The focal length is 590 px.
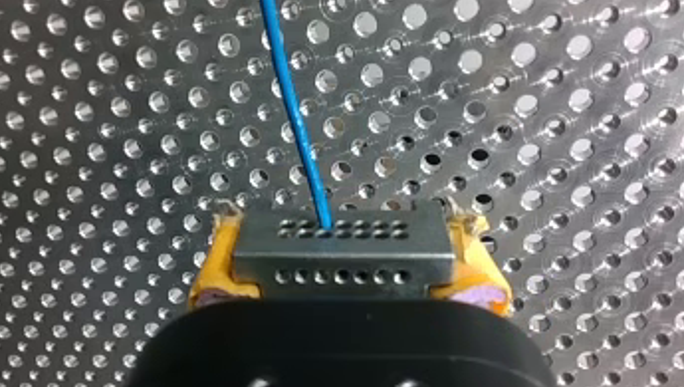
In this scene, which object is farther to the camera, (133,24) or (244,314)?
(133,24)

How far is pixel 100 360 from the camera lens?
0.345 meters

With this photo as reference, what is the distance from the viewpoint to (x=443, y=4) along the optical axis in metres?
0.232

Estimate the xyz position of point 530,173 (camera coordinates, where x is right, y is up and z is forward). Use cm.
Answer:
(7.8, 0.8, 24.8)

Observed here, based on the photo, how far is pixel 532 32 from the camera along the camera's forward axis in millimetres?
229

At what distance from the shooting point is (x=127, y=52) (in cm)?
26.8

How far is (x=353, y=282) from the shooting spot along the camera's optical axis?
0.390 feet

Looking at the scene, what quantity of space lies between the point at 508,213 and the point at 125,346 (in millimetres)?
221

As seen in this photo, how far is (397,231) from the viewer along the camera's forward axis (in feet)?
0.405

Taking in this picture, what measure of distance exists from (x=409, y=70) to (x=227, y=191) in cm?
10.4

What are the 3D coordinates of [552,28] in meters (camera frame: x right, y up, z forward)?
(0.080, 0.062, 0.227)

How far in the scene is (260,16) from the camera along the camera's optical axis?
249 millimetres

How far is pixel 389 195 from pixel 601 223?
90 mm

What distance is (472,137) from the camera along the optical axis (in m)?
0.248

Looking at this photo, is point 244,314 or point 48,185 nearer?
point 244,314

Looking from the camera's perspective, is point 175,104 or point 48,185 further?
point 48,185

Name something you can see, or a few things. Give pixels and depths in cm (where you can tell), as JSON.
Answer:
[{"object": "blue cable", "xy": [288, 86]}, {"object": "grey connector", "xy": [340, 245], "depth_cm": 11.9}]

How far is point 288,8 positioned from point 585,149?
0.134 meters
